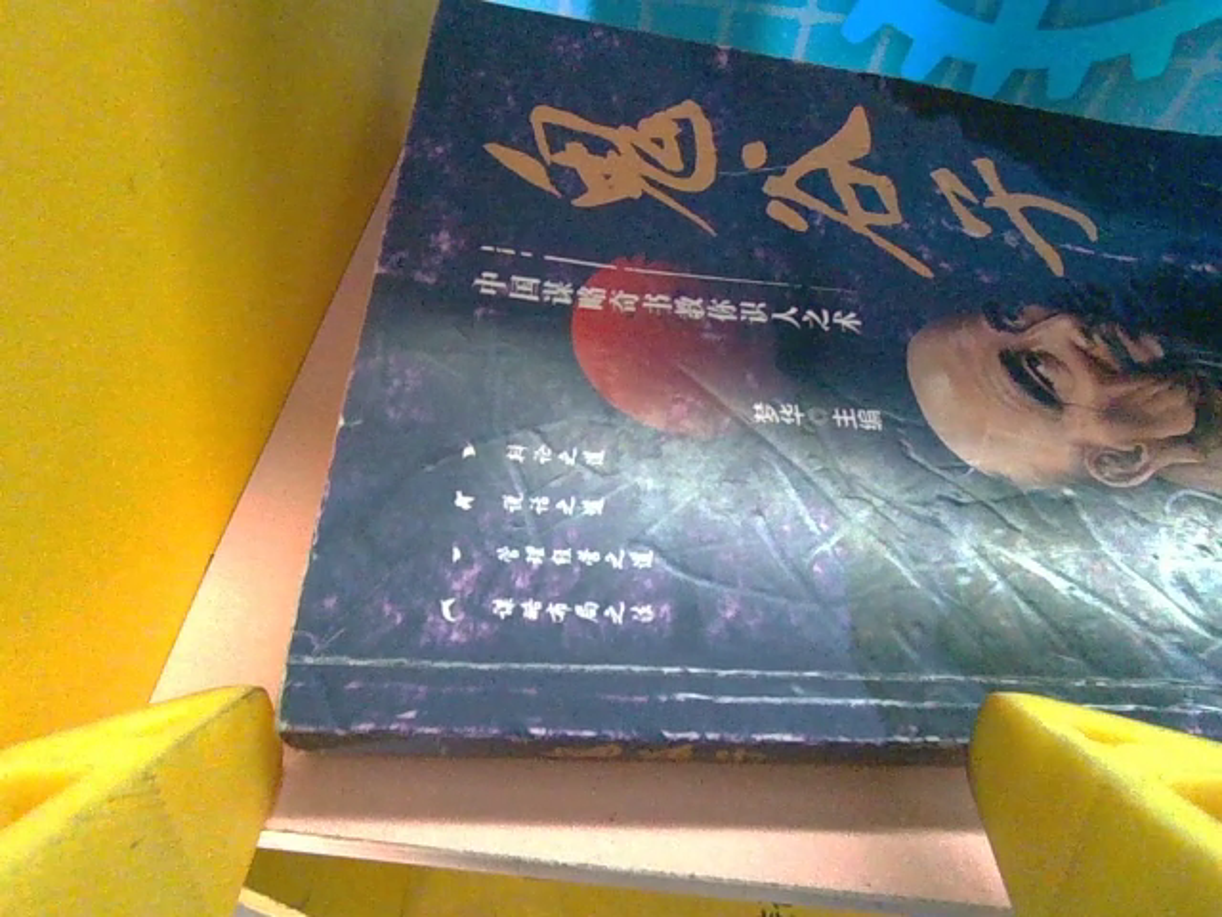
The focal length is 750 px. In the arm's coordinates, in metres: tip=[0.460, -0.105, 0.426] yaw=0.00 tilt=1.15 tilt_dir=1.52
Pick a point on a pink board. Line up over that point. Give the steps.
Pink board: at (631, 795)
Going straight down, the gripper lands at: (621, 730)
Error right in the image ≈ 0.004 m
Error up in the image ≈ -0.004 m
Image right, in the arm's axes = (cos(yaw), sin(yaw)) = (cos(0.00), sin(0.00)) = (1.000, 0.000)
Image up, in the arm's axes = (-sin(yaw), cos(yaw)) = (0.000, 1.000)
Move = error right × image right + error up × image up = 0.004 × (1.000, 0.000) + (-0.004) × (0.000, 1.000) = (0.004, -0.004) m
Goal = tip + move = (0.460, -0.105) + (0.004, -0.004) = (0.464, -0.109) m
Length of the move = √(0.004² + (-0.004)²) = 0.006 m
Lined up already (within 0.02 m)? 0.006 < 0.02, so yes
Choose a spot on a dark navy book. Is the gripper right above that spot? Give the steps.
Dark navy book: at (764, 440)
Going straight down, the gripper lands at: (621, 730)
Error right in the image ≈ 0.023 m
Error up in the image ≈ 0.047 m
Image right, in the arm's axes = (cos(yaw), sin(yaw)) = (cos(0.00), sin(0.00)) = (1.000, 0.000)
Image up, in the arm's axes = (-sin(yaw), cos(yaw)) = (0.000, 1.000)
Move = error right × image right + error up × image up = 0.023 × (1.000, 0.000) + 0.047 × (0.000, 1.000) = (0.023, 0.047) m
Goal = tip + move = (0.460, -0.105) + (0.023, 0.047) = (0.483, -0.058) m
Length of the move = √(0.023² + 0.047²) = 0.052 m
Lined up (within 0.02 m)? 0.052 ≥ 0.02, so no
